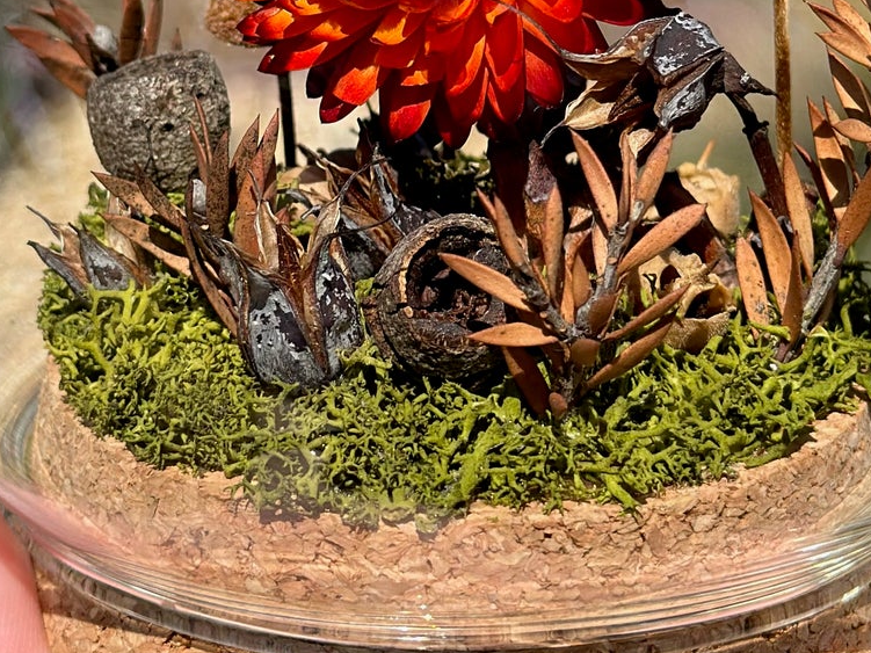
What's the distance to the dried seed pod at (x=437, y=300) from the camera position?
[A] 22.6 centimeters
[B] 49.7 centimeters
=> [A]
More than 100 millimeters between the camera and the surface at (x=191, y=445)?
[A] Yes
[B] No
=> [A]
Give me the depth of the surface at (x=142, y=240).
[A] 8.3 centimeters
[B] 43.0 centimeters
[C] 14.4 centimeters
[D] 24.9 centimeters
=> [D]
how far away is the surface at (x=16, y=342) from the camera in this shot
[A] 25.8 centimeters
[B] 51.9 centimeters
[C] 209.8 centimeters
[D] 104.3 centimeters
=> [A]
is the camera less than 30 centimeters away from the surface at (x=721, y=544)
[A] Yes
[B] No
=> [A]
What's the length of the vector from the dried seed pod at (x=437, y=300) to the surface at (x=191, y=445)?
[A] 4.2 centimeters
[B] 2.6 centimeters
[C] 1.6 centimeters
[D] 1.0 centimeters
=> [B]
